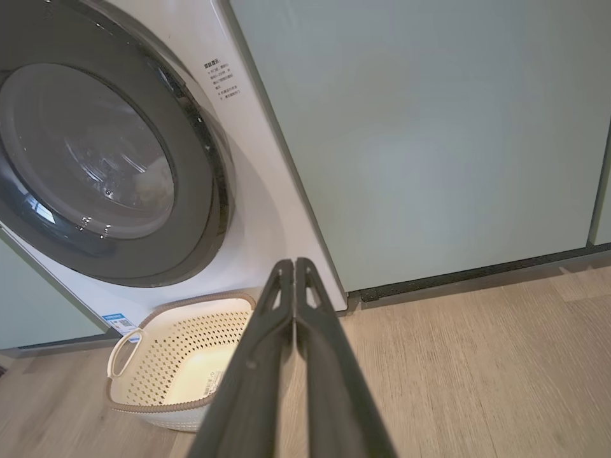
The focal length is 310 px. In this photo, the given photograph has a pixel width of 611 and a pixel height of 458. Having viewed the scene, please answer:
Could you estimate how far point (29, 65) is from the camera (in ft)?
1.315

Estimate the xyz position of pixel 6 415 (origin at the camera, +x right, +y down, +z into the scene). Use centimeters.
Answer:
(-88.7, 55.3, 84.8)

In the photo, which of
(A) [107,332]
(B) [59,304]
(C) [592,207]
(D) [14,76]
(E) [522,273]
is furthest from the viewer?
(A) [107,332]

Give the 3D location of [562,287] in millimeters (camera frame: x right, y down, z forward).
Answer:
(472, 107, 570)

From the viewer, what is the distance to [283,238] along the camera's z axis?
1.792ft

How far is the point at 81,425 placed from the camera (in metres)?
0.708

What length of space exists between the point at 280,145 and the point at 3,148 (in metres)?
0.471

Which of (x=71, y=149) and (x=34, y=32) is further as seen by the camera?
(x=71, y=149)

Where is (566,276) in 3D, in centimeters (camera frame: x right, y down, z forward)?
(49.1, 9.0, 58.6)

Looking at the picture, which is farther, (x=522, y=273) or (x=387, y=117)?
(x=522, y=273)

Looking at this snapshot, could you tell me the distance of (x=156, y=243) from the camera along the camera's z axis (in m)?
0.554

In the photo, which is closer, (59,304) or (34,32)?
(34,32)

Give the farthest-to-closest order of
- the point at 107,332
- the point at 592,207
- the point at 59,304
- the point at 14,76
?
the point at 107,332
the point at 59,304
the point at 592,207
the point at 14,76

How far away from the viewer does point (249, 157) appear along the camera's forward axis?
454 millimetres

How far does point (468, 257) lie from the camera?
0.550 metres

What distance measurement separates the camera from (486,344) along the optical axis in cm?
53.4

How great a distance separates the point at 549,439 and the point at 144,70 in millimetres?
703

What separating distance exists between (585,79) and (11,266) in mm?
1091

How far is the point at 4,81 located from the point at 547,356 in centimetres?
92.1

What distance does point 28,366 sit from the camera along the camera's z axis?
1002 mm

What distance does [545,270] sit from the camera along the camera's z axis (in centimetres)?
58.0

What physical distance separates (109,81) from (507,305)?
73.6 cm

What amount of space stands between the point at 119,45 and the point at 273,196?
0.276m
